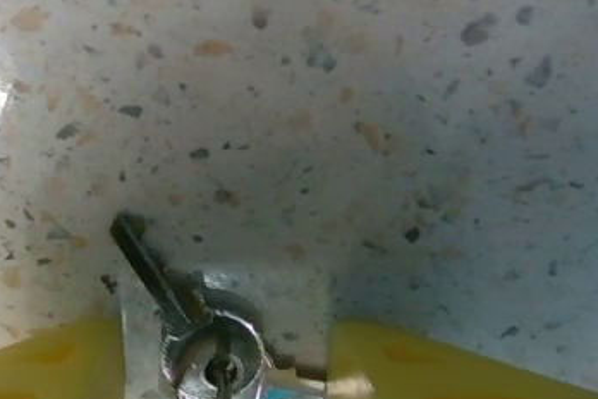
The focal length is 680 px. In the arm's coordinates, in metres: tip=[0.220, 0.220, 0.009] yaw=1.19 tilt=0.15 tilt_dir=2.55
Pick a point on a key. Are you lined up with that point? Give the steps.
Key: pixel (184, 313)
Where the gripper would land: (225, 351)
Gap right in the picture ≈ -0.006 m
Gap up in the picture ≈ 0.006 m
Picture right, in the arm's axes = (cos(yaw), sin(yaw)) = (cos(1.19), sin(1.19)) = (0.372, 0.928)
Picture up, in the arm's axes = (-sin(yaw), cos(yaw)) = (-0.928, 0.372)
Move = gap right × picture right + gap up × picture up = -0.006 × (0.372, 0.928) + 0.006 × (-0.928, 0.372) = (-0.008, -0.003) m
Target = tip + move = (0.220, 0.220) + (-0.008, -0.003) = (0.212, 0.217) m
Length of the move = √((-0.008)² + (-0.003)²) = 0.009 m
Lined up (within 0.02 m)? 0.009 < 0.02, so yes
